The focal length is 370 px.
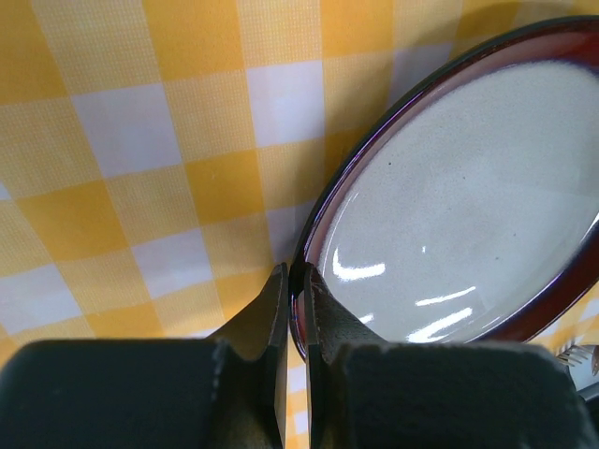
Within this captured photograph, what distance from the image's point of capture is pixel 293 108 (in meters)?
0.122

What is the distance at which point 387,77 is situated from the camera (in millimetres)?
127

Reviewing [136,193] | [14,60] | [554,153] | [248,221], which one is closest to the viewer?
[14,60]

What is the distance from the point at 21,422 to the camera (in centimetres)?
2.9

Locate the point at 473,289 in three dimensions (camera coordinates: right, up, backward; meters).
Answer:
(0.096, -0.033, -0.204)

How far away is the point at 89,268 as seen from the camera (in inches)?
5.03

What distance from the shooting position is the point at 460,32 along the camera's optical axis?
0.126 metres

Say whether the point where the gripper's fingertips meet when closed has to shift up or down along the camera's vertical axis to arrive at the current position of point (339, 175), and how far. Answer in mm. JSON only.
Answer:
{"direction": "up", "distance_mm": 35}

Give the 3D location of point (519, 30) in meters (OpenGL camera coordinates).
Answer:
(0.068, 0.062, -0.113)

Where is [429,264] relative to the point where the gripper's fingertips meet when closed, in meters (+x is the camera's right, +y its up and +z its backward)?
(0.064, 0.001, -0.030)

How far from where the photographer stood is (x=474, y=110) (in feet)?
0.449

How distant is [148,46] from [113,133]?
0.027 metres

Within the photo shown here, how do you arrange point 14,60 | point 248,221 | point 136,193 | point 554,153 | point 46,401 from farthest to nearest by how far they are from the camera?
point 554,153 > point 248,221 > point 136,193 > point 14,60 > point 46,401

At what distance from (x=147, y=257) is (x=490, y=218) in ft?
0.503

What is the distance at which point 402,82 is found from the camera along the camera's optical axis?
130 millimetres

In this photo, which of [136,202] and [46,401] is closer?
[46,401]

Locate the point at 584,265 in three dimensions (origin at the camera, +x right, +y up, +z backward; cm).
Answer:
(16.9, -2.1, -21.7)

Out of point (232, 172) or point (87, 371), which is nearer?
point (87, 371)

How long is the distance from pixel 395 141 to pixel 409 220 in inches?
1.54

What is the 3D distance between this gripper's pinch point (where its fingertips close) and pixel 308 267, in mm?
13

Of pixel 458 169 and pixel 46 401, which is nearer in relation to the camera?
pixel 46 401

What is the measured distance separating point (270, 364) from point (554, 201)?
0.610ft

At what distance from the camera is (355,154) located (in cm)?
11.6

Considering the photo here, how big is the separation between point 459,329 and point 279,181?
15.6 centimetres

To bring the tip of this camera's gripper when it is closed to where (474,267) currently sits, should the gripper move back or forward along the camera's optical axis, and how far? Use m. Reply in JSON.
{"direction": "forward", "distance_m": 0.043}

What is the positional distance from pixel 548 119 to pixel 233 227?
0.138m

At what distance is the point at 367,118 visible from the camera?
0.133 meters
